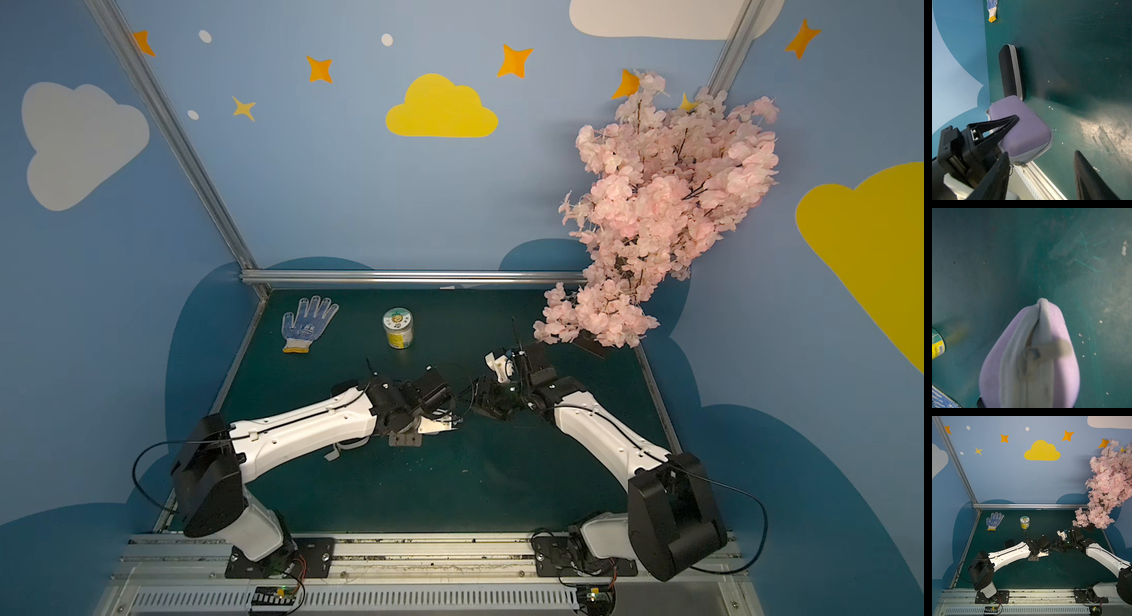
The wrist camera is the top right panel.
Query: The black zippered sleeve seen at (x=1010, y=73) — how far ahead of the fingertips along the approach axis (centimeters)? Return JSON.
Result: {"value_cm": 27.3}
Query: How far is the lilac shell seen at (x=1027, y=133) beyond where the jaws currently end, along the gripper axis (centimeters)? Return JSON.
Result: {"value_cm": 6.7}
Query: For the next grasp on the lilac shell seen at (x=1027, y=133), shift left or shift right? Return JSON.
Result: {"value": "left"}
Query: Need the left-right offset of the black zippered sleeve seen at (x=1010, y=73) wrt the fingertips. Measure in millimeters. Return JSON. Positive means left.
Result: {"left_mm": 90}
